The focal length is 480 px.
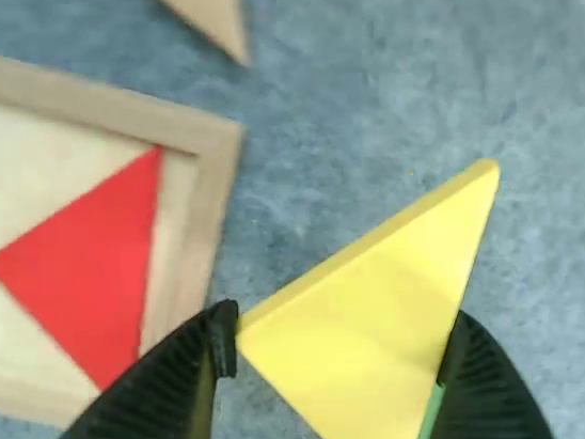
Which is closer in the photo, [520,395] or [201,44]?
[520,395]

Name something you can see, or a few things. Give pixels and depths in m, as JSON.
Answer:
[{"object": "tan wooden triangle", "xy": [196, 3], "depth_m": 0.120}, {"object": "large yellow triangle", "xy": [372, 324], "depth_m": 0.111}]

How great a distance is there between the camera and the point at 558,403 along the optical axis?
0.169 m

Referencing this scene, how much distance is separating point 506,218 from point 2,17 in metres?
0.155

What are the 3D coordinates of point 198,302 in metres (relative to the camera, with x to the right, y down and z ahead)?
(-0.030, 0.026, 0.152)

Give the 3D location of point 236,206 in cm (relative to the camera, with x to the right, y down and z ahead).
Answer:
(-1.7, -0.4, 15.0)

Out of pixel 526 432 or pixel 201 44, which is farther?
pixel 201 44

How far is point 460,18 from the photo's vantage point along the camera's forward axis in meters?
0.128

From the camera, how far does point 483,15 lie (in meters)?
0.128

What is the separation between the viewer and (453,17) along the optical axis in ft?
0.421

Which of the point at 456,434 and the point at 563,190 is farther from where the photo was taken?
the point at 563,190

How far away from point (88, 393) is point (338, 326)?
0.357 feet

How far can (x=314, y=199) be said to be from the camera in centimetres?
14.8

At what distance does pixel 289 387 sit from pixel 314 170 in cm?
6.3

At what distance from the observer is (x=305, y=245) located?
15.3 centimetres

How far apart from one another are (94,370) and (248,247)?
0.067 meters

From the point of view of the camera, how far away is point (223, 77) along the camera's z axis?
13.6cm

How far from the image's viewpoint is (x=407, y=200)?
0.146m
